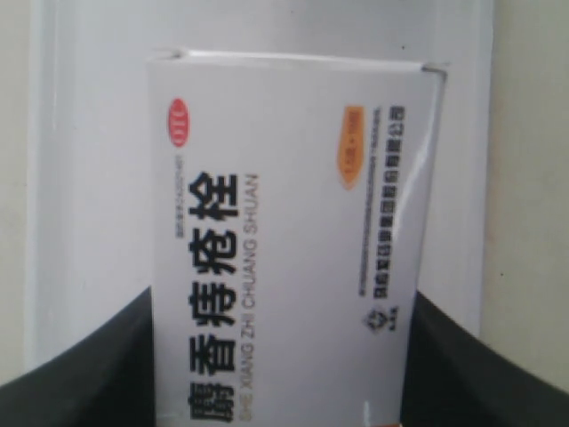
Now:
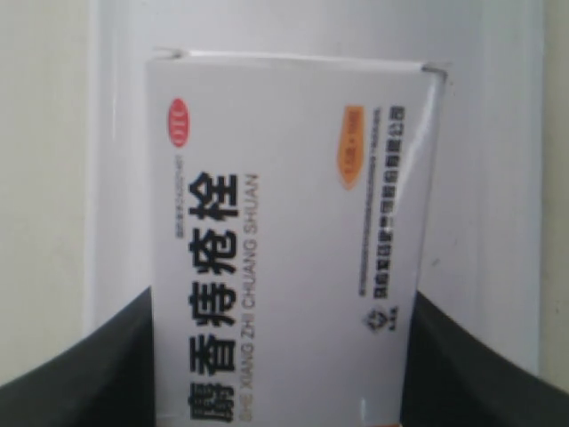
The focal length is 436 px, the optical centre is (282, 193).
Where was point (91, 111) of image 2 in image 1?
[30, 71]
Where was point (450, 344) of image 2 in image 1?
on the gripper
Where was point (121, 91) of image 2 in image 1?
[61, 49]
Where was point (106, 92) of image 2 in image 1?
[45, 51]
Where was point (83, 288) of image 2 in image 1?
[23, 258]
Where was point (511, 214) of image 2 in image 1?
[458, 180]
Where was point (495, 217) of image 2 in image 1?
[442, 183]
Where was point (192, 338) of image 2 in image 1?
moved
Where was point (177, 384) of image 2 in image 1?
moved
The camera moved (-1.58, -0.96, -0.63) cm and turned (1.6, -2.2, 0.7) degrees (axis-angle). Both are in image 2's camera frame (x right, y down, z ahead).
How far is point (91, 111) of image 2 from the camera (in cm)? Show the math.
Match in image 1: (30, 71)
Lens distortion: small
Without the rotation = (30, 71) rotated by (-1.6, 2.2, -0.7) degrees = (52, 89)
Parallax in x = 52 - 91 = -39 px
Pixels from centre = 52 - 282 = -230 px
Depth = (focal length * move right - pixels from centre * move ahead) / parallax = (436 * (-1.58) - (-230) * (-0.63)) / (-39) = (-688.88 - 144.9) / (-39) = -833.78 / (-39) = 21.4 cm
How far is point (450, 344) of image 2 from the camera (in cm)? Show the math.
Match in image 1: it moves with the camera, so can't triangulate
Depth: about 8.3 cm
